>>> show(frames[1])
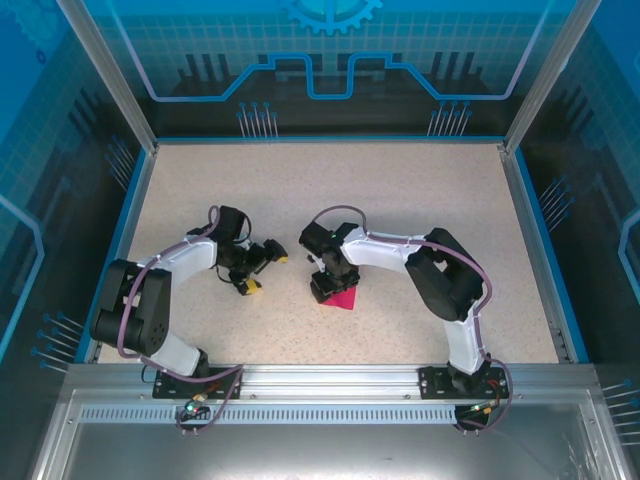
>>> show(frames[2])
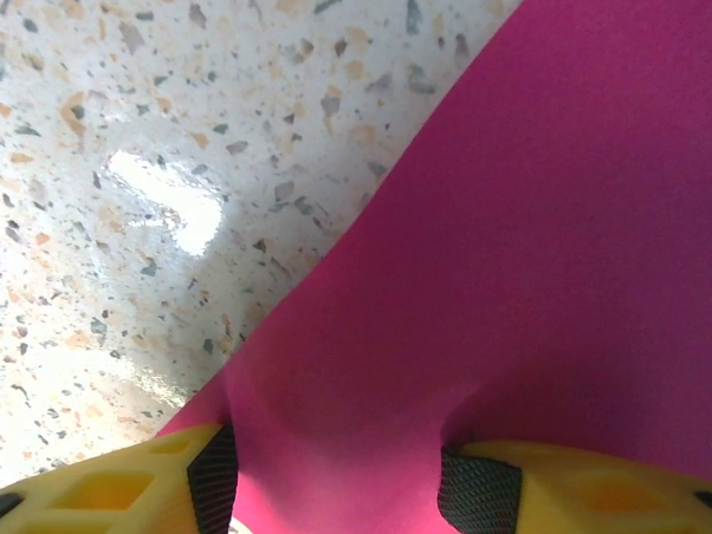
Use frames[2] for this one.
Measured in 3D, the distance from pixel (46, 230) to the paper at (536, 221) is 7.8 centimeters.
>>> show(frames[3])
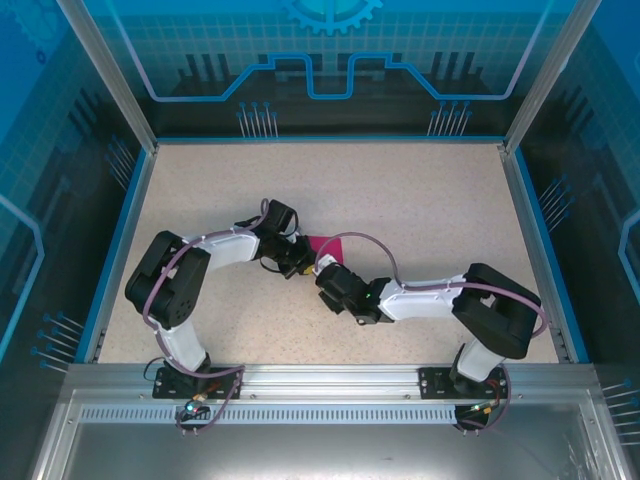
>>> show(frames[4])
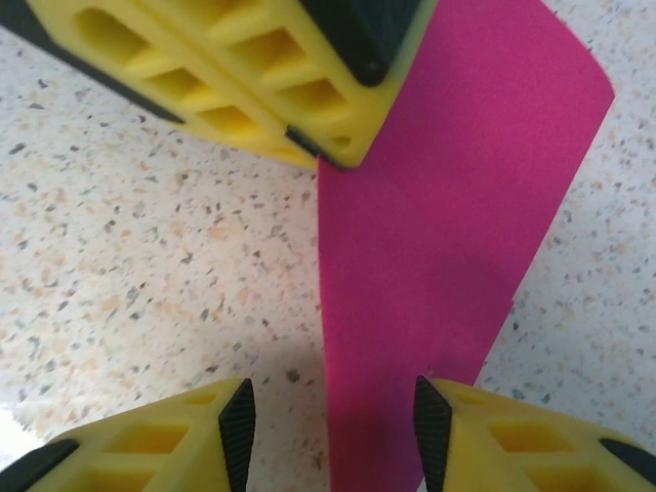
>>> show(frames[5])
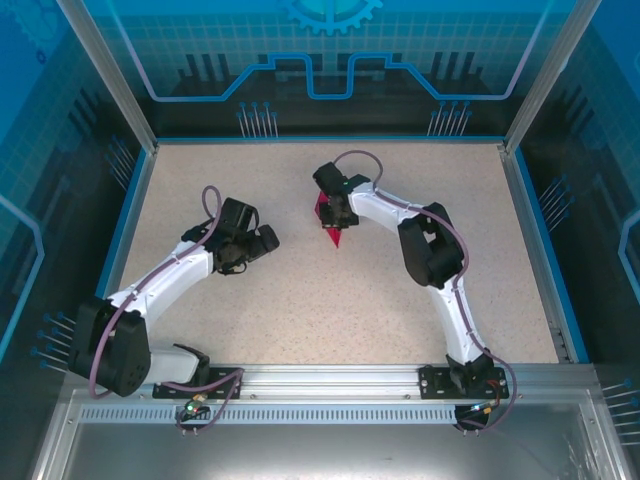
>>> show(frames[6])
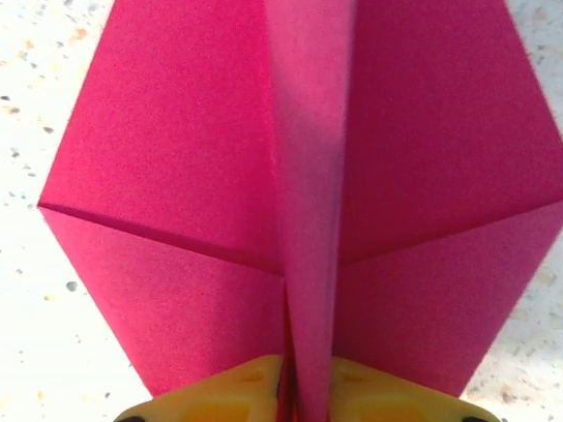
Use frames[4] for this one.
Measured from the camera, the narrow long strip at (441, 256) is 12.3 centimeters away.
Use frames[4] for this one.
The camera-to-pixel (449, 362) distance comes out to 12.0 centimeters.
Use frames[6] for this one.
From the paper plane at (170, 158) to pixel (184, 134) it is 0.6 centimeters.
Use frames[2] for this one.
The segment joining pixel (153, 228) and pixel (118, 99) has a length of 2.0 centimeters.
